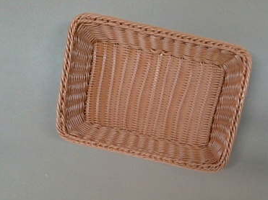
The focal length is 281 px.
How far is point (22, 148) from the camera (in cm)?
62.0
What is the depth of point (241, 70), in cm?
52.1
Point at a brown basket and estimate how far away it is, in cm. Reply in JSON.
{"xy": [73, 92], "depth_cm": 55.9}
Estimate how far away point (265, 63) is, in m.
0.57
